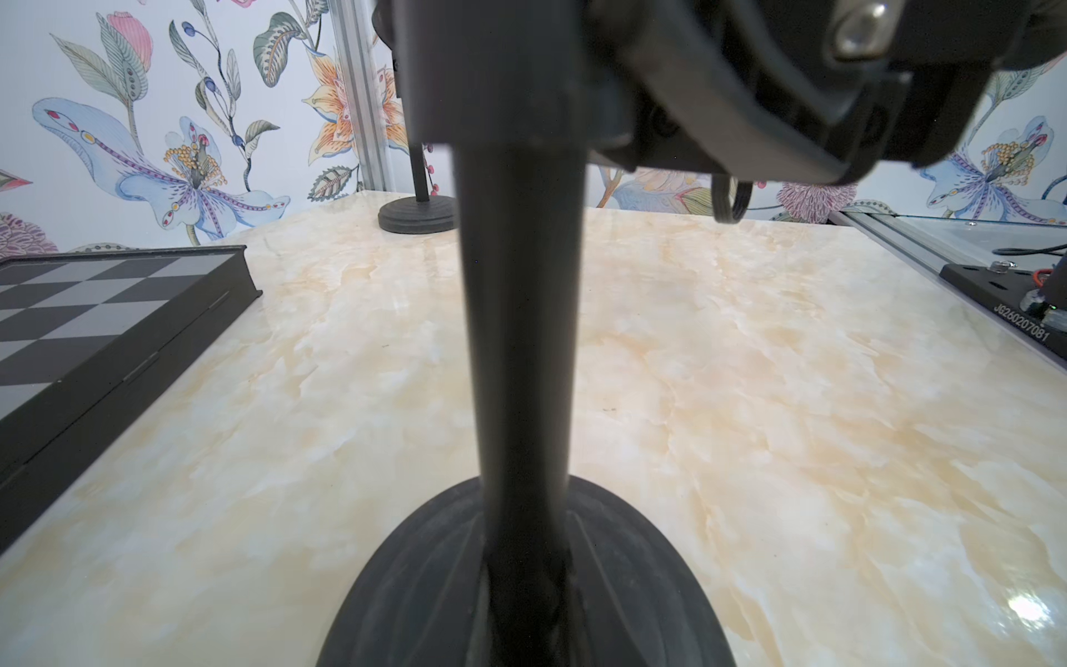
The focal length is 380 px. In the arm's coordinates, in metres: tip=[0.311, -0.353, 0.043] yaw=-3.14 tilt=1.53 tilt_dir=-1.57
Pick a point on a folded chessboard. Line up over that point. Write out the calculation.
Folded chessboard: pixel (86, 312)
Going straight down, the gripper lands at: (529, 630)
Error right in the picture: about -0.242 m
Error up in the picture: about 0.122 m
Picture right, in the arm's axes = (cos(yaw), sin(yaw)) = (cos(-3.14), sin(-3.14)) = (-1.000, -0.002)
Picture up, in the arm's axes = (-sin(yaw), cos(yaw)) = (0.002, -1.000)
Move = error right * picture right + error up * picture up = -0.242 * (-1.000, -0.002) + 0.122 * (0.002, -1.000) = (0.242, -0.122) m
Target = tip + move = (0.311, -0.353) + (0.242, -0.122) = (0.553, -0.475) m
Distance to move = sqrt(0.242^2 + (-0.122)^2) = 0.271 m
Lined up before the move (within 0.02 m)? 0.271 >= 0.02, so no
